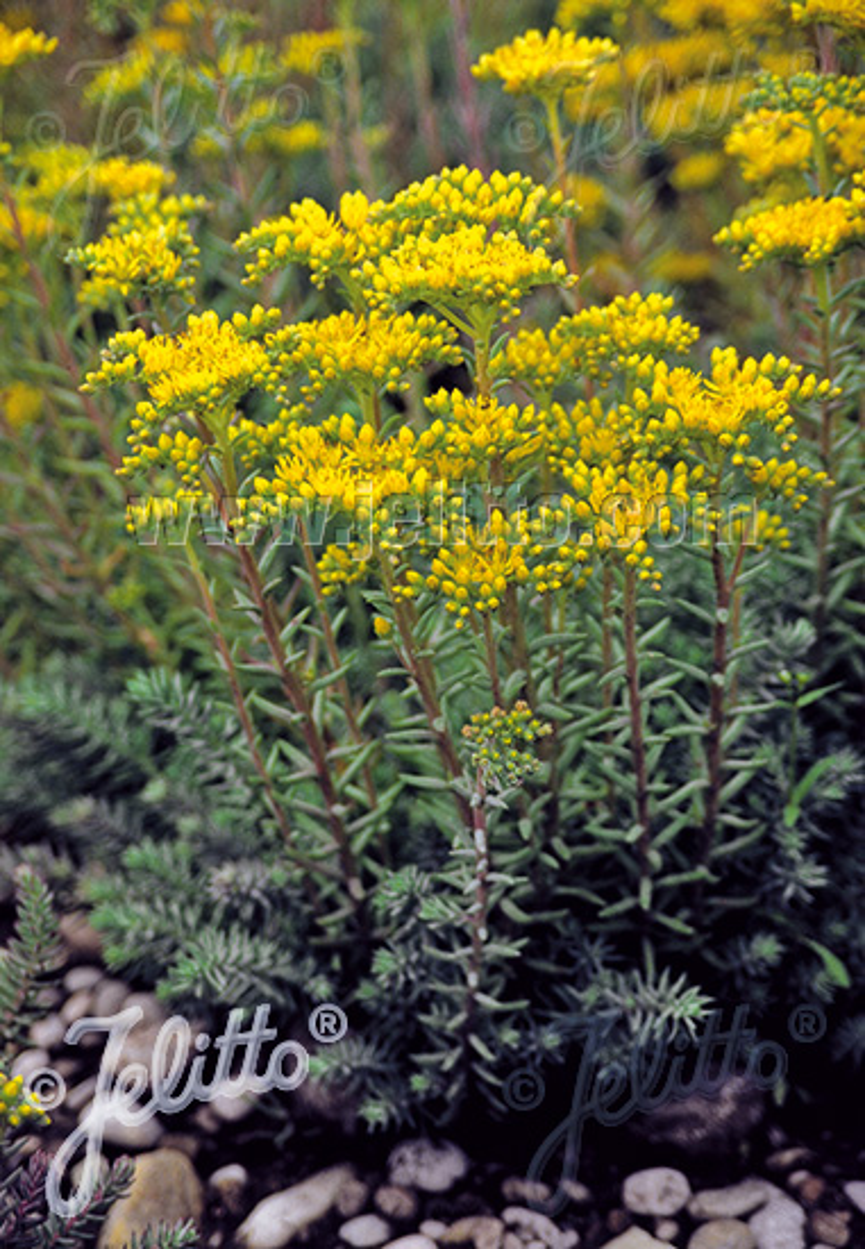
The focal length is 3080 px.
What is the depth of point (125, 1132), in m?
1.079
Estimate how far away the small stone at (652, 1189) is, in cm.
104.6
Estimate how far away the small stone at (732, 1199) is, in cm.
103.9
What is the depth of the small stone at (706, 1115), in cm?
105.8
